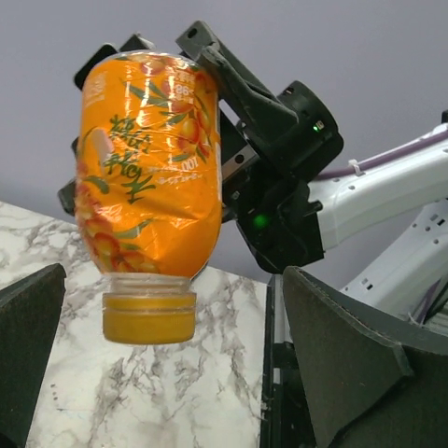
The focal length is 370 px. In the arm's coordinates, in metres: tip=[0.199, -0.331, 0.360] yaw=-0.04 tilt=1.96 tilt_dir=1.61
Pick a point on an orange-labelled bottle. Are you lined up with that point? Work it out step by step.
Orange-labelled bottle: pixel (147, 200)
Where the gripper would land if lowered vertically: (173, 274)
Gap right in the image ≈ -0.015 m
Gap up in the image ≈ 0.006 m
Image right, in the arm's axes = (cos(yaw), sin(yaw)) = (cos(-0.04), sin(-0.04)) = (0.999, -0.040)
Image up, in the arm's axes = (-sin(yaw), cos(yaw)) = (0.040, 0.999)
Move = gap right × image right + gap up × image up = -0.015 × (0.999, -0.040) + 0.006 × (0.040, 0.999) = (-0.015, 0.007) m
Goal = tip + move = (0.199, -0.331) + (-0.015, 0.007) = (0.184, -0.324) m
Length of the move = √((-0.015)² + 0.007²) = 0.017 m
Lined up (within 0.02 m)? 0.017 < 0.02, so yes
